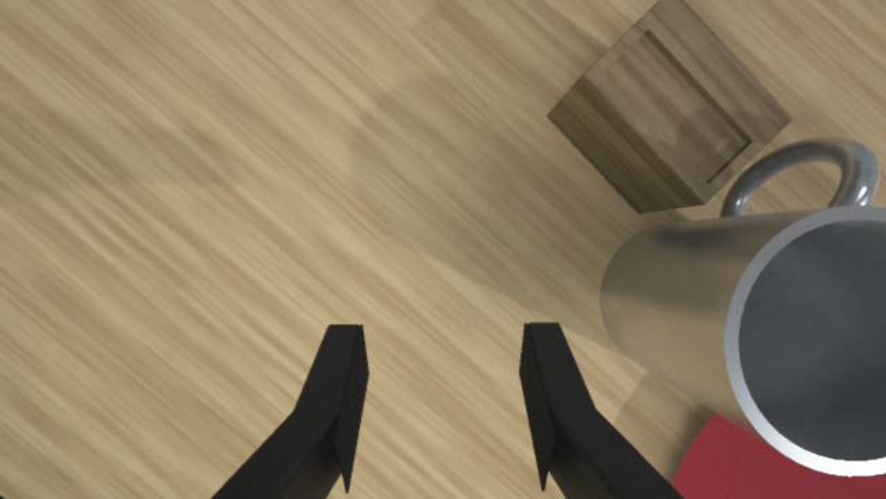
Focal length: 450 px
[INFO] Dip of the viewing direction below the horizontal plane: 89 deg
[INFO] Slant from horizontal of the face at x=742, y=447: 21 deg
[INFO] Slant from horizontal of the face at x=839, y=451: 90 deg
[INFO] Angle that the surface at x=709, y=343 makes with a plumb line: 0 deg
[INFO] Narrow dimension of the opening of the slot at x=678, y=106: 2.5 centimetres
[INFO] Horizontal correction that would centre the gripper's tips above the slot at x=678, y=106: 12.9 centimetres
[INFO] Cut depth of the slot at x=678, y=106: 0.4 centimetres
